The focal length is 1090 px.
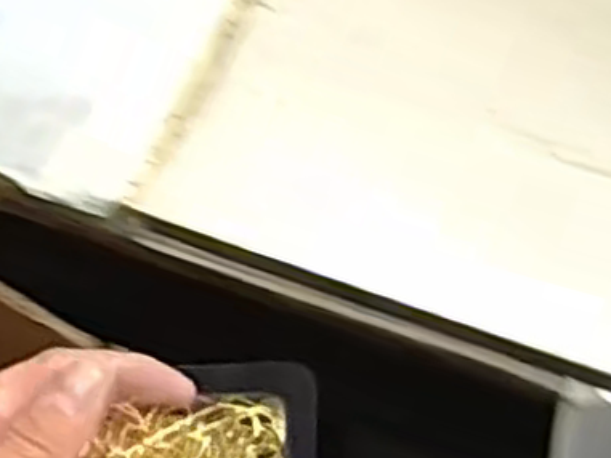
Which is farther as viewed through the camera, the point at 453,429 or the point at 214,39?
the point at 453,429

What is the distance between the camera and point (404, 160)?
0.471m

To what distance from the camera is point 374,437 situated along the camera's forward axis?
82.1 cm

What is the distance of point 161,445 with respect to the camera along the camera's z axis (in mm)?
329

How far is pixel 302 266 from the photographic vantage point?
462 mm

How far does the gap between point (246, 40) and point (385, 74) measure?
6.4 centimetres

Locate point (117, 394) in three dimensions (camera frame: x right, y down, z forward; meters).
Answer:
(-0.058, 0.051, 0.336)

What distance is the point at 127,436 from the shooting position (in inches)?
13.07

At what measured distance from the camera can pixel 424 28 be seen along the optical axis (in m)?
0.495

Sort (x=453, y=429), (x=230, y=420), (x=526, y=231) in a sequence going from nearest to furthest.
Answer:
(x=230, y=420) < (x=526, y=231) < (x=453, y=429)

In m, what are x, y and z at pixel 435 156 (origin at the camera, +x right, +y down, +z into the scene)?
(0.056, -0.031, 0.471)

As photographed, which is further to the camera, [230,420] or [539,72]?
[539,72]

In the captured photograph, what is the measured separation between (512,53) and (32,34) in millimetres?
215

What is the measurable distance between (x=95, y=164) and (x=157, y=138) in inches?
1.14

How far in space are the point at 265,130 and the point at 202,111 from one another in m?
0.029

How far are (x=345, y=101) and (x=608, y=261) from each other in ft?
0.431

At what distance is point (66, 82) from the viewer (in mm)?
484

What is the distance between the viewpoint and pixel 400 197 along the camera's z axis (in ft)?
1.531

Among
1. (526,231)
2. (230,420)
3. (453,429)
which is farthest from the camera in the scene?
(453,429)

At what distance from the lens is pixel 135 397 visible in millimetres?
337

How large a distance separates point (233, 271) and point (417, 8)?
0.148 metres

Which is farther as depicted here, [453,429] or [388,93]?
[453,429]

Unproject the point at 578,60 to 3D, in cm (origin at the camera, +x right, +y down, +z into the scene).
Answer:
(12.1, -7.5, 48.5)
